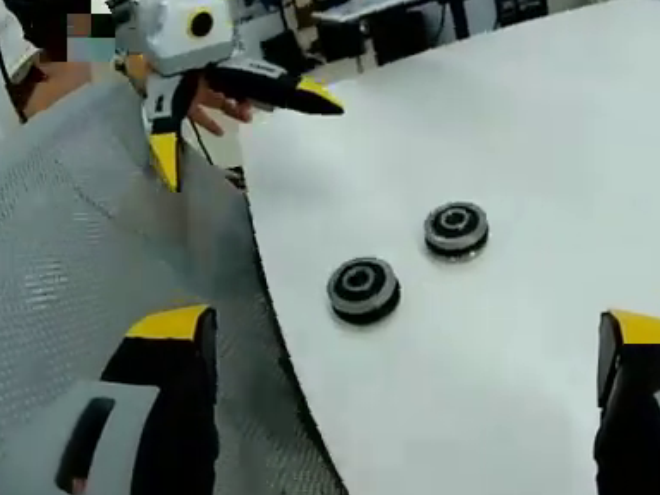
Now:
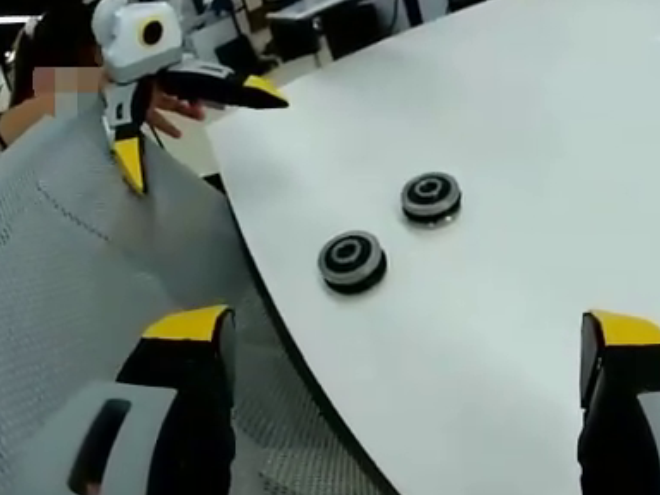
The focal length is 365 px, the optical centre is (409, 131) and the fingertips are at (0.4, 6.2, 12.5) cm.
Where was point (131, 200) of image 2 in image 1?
[160, 195]
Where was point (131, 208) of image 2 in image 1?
[159, 203]
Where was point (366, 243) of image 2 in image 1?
[381, 272]
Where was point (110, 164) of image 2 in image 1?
[139, 154]
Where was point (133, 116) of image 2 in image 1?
[173, 109]
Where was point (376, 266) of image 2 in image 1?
[389, 298]
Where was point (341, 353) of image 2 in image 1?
[344, 380]
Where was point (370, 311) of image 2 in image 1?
[378, 343]
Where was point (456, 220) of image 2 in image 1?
[480, 255]
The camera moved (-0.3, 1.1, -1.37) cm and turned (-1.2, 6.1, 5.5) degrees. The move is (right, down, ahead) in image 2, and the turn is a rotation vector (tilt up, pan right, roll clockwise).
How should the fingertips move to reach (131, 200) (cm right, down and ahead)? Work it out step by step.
Match in image 1: (160, 195)
Lens distortion: too large to triangulate
Depth by eye ≈ 21.0 cm
Right of the camera ≈ -20.7 cm
Down from the camera ≈ 5.1 cm
Offset = (right, down, depth) − fingertips = (-20.7, 5.1, 21.0) − (0.4, 6.2, 12.5) = (-21.1, -1.1, 8.5) cm
If I closed now, would that point be between the fingertips? no
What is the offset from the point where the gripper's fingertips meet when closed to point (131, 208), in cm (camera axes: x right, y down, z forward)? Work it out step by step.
Match in image 1: (159, 203)
Lens distortion: too large to triangulate
Depth by eye ≈ 20.5 cm
Right of the camera ≈ -20.3 cm
Down from the camera ≈ 5.6 cm
Offset = (right, down, depth) − fingertips = (-20.3, 5.6, 20.5) − (0.4, 6.2, 12.5) = (-20.7, -0.6, 8.0) cm
If I closed now, would that point be between the fingertips? no
